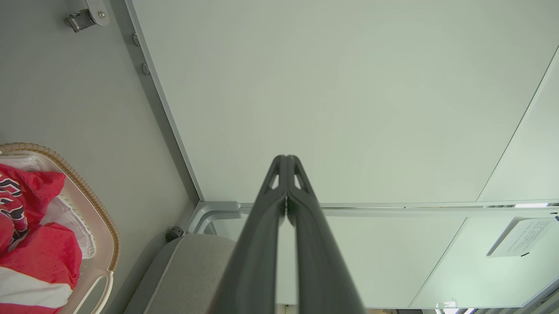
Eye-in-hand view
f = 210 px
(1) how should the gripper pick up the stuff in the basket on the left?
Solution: pinch a fold and lift slowly
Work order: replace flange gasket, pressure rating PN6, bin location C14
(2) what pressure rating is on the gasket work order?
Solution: PN6
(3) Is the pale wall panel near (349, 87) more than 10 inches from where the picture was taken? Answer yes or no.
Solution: yes
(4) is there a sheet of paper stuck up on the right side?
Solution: yes, there is
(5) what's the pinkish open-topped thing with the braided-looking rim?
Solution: a basket
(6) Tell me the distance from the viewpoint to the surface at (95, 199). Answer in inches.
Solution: about 14.1 inches
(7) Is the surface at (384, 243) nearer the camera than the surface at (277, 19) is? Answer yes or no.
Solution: no
